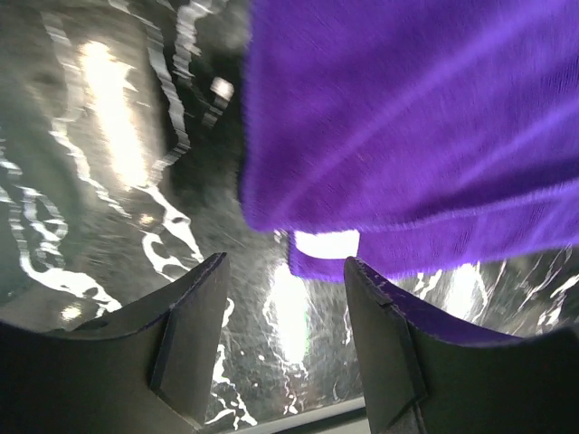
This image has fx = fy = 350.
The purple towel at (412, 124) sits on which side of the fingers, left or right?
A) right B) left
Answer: A) right
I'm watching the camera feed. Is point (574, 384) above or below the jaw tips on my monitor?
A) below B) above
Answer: A) below
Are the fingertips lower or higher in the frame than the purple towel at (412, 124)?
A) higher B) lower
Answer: B) lower
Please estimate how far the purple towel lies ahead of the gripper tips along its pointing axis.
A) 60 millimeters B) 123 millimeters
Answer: A) 60 millimeters
